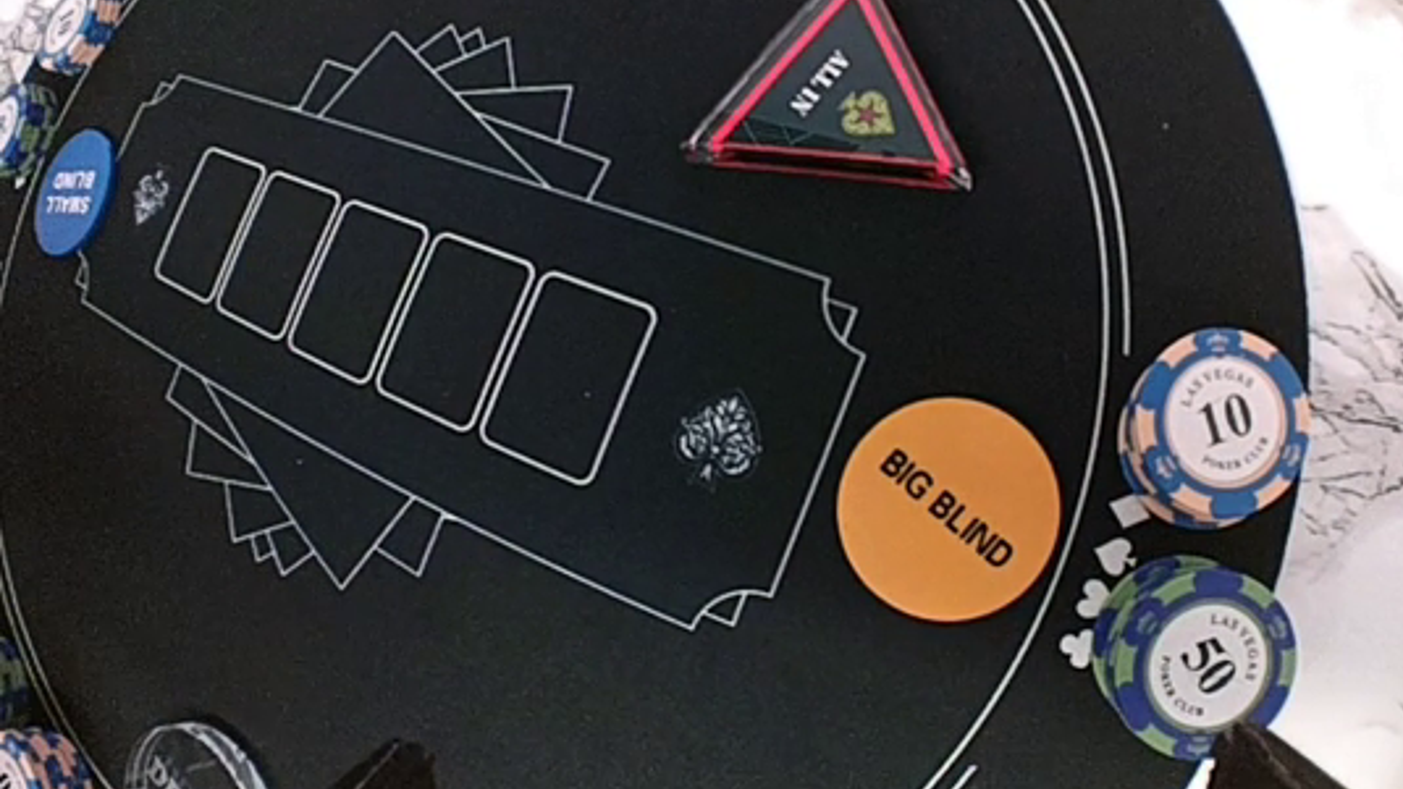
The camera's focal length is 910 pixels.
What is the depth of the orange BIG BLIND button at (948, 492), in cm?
20.0
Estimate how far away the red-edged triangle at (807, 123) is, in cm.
22.5
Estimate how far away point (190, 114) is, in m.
0.25
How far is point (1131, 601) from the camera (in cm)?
17.7
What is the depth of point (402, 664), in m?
0.20
